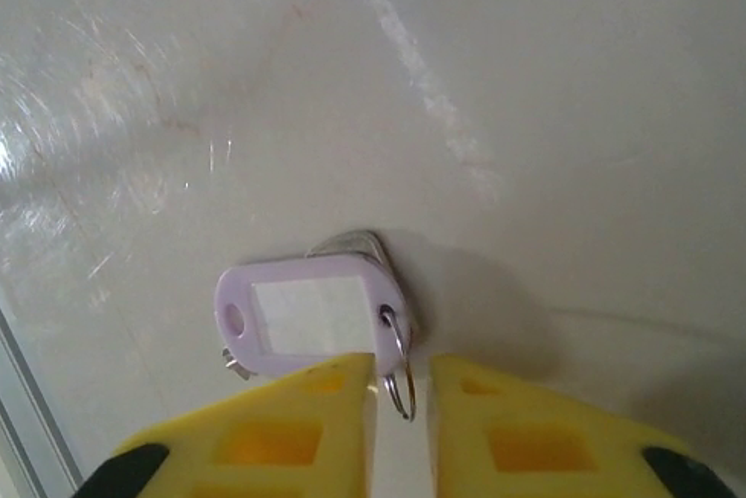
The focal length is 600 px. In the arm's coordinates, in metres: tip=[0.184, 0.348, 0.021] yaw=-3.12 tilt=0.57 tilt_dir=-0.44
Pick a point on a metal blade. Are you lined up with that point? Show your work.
Metal blade: at (359, 246)
Where the gripper would land: (421, 361)
Error right in the picture ≈ -0.014 m
Error up in the picture ≈ 0.017 m
Picture right, in the arm's axes = (cos(yaw), sin(yaw)) = (cos(-3.12), sin(-3.12)) = (-1.000, -0.022)
Picture up, in the arm's axes = (-sin(yaw), cos(yaw)) = (0.022, -1.000)
Move = error right × picture right + error up × picture up = -0.014 × (-1.000, -0.022) + 0.017 × (0.022, -1.000) = (0.014, -0.017) m
Goal = tip + move = (0.184, 0.348) + (0.014, -0.017) = (0.198, 0.331) m
Length of the move = √(0.014² + (-0.017)²) = 0.022 m
Lined up (within 0.02 m)? 0.022 ≥ 0.02, so no
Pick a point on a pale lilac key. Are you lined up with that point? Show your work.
Pale lilac key: at (308, 318)
Where the gripper would land: (421, 361)
Error right in the picture ≈ -0.026 m
Error up in the picture ≈ 0.001 m
Picture right, in the arm's axes = (cos(yaw), sin(yaw)) = (cos(-3.12), sin(-3.12)) = (-1.000, -0.022)
Picture up, in the arm's axes = (-sin(yaw), cos(yaw)) = (0.022, -1.000)
Move = error right × picture right + error up × picture up = -0.026 × (-1.000, -0.022) + 0.001 × (0.022, -1.000) = (0.026, 0.000) m
Goal = tip + move = (0.184, 0.348) + (0.026, 0.000) = (0.210, 0.348) m
Length of the move = √(0.026² + 0.000²) = 0.026 m
Lined up (within 0.02 m)? 0.026 ≥ 0.02, so no
